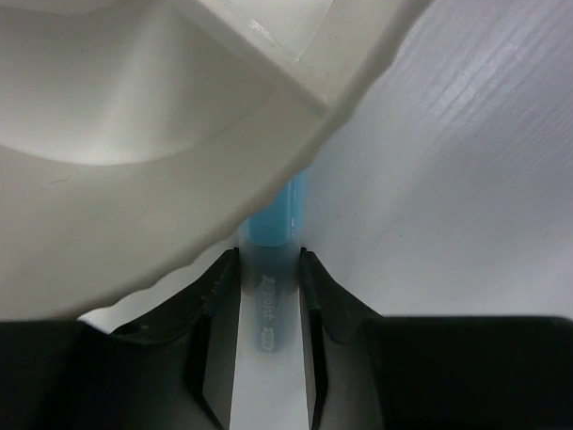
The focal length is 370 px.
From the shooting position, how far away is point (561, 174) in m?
0.132

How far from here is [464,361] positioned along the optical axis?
0.031 metres

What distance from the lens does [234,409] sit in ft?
0.621

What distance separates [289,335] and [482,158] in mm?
106

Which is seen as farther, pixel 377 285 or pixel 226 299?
pixel 377 285

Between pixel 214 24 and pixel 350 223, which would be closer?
pixel 214 24

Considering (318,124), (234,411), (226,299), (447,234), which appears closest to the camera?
(226,299)

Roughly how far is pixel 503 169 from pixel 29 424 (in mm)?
146

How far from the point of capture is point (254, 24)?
0.364ft

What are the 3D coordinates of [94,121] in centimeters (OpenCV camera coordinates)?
(-6.6, -3.2, 12.5)

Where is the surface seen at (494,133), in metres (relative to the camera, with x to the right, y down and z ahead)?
(0.072, -0.028, 0.126)

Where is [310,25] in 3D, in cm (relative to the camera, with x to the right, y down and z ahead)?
(0.7, -5.8, 11.2)

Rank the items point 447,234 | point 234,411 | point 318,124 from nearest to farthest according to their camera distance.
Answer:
point 318,124
point 447,234
point 234,411

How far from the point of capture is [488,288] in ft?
0.506

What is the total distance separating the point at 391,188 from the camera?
0.445 feet

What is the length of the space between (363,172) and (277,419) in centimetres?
13.9

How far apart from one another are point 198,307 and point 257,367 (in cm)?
10.1

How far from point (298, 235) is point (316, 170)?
2.7cm

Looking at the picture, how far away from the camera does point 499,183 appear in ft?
0.440

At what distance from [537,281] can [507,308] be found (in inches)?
0.65

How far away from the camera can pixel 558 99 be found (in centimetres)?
12.1

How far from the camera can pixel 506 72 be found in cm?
11.8

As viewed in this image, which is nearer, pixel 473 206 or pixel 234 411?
pixel 473 206
